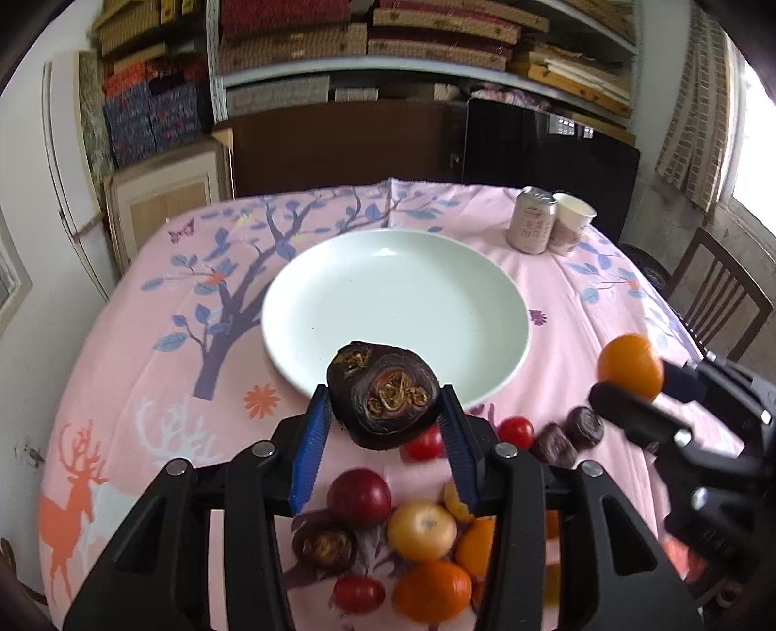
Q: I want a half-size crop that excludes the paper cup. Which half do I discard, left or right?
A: Right
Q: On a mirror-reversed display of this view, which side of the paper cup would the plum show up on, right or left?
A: Right
